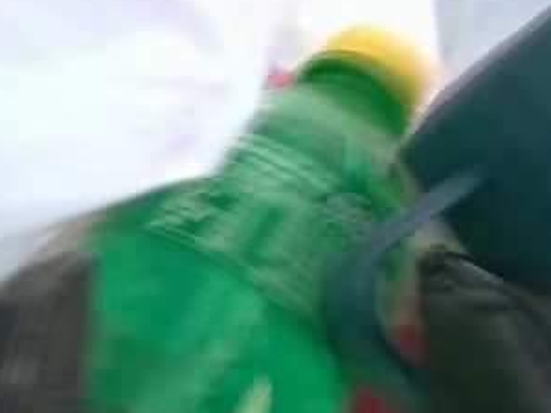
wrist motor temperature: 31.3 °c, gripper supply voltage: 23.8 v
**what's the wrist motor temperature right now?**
31.3 °c

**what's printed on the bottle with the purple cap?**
the cap is actually yellow, and the printing below it is too blurry to read.

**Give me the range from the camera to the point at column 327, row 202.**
Approximately 13.1 centimeters.

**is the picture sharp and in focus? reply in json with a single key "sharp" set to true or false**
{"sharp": false}

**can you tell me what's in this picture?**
it's a very blurry close-up of a green bottle with a yellow cap, with a dark teal object to its right and a whitish background.

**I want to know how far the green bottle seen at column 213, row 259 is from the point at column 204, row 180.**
It comes to 1.8 centimeters.

